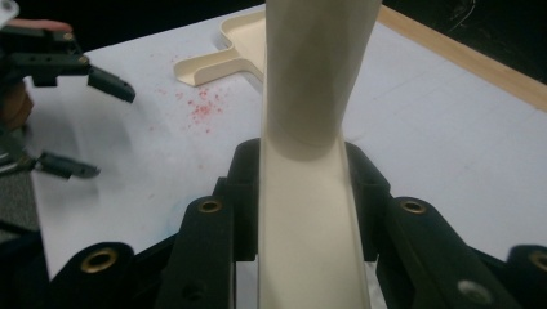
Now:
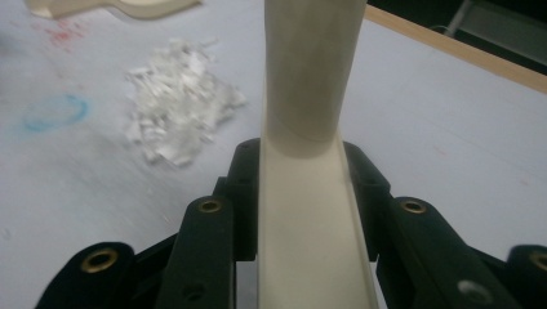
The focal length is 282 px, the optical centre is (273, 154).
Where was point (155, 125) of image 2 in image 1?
hidden
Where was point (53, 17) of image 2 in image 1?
[196, 85]
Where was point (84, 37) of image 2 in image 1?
[223, 114]
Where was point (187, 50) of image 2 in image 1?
hidden
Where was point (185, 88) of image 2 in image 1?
hidden
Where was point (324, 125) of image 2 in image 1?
moved
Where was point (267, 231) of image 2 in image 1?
moved
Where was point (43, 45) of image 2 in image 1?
[185, 121]
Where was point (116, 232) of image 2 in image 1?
out of view
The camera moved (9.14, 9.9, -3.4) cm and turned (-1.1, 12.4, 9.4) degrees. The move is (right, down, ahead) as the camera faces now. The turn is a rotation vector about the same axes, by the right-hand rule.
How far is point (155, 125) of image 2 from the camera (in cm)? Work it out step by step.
Match in image 1: hidden, so can't triangulate
Depth by eye ≈ 24.3 cm
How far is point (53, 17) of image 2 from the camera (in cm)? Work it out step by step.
Match in image 1: (196, 85)
Lens distortion: small
Corrected for the turn = (196, 85) rotated by (1.1, -12.4, -9.4) degrees = (113, 93)
Parallax in y = 93 - 17 = 76 px
Pixels from centre = 93 - 154 = -61 px
Depth = (focal length × move down - pixels from centre × move ahead) / parallax = (282 × 9.9 - (-61) × (-3.4)) / 76 = (2791.8 - 207.4) / 76 = 2584.4 / 76 = 34.0 cm
